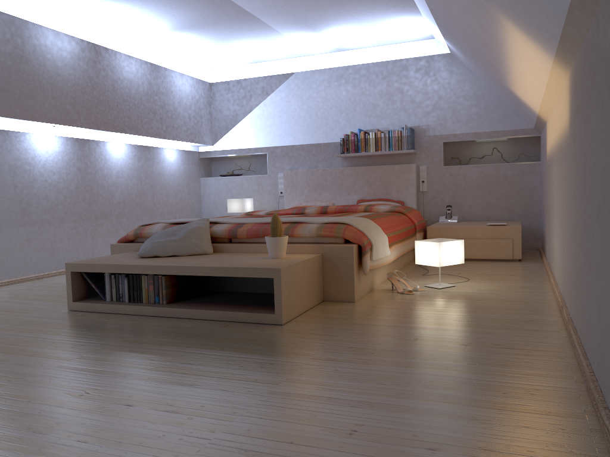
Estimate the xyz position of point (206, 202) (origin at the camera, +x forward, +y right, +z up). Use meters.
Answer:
(7.18, -1.34, 0.36)

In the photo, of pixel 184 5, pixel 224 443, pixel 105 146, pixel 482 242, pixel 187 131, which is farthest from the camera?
pixel 187 131

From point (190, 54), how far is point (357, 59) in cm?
197

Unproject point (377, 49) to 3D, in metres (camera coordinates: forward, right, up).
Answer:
(6.17, 0.85, 2.10)

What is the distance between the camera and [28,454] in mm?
1457

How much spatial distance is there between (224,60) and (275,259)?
422cm

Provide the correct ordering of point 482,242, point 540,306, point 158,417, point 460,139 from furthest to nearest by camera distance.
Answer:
point 460,139
point 482,242
point 540,306
point 158,417

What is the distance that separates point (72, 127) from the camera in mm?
4858

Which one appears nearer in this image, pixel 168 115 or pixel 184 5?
pixel 184 5

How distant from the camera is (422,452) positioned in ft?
4.57

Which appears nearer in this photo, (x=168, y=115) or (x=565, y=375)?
(x=565, y=375)

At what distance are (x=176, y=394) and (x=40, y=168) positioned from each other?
3.68 metres

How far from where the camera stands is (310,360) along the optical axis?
86.5 inches

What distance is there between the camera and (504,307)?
303cm

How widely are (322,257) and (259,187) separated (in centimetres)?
364

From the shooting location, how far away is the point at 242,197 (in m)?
6.97

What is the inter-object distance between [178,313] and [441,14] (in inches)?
119

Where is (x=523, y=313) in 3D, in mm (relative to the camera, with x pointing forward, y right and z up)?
(2887, 1193, -464)

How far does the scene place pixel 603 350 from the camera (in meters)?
1.59

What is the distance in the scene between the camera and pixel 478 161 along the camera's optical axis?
6.13m

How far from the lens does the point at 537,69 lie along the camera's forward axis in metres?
3.08

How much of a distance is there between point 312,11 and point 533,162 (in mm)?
2809

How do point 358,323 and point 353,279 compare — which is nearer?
point 358,323
